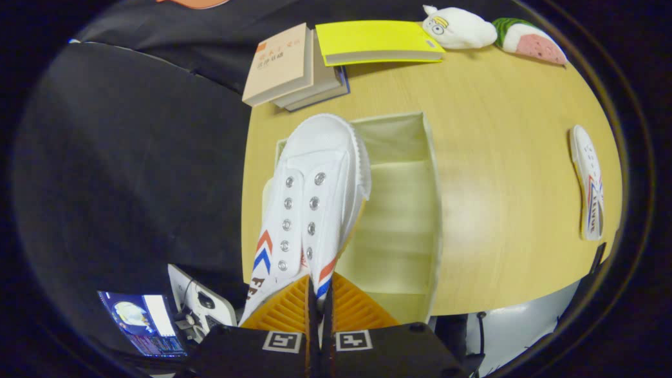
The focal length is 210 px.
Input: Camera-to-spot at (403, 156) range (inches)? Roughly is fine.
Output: Approximately 12 inches.
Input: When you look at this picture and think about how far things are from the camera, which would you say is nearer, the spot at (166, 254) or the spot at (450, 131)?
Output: The spot at (450, 131).
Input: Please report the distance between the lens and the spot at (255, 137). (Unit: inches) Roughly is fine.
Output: Approximately 21 inches.
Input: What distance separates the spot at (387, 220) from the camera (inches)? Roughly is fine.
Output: Approximately 13 inches.
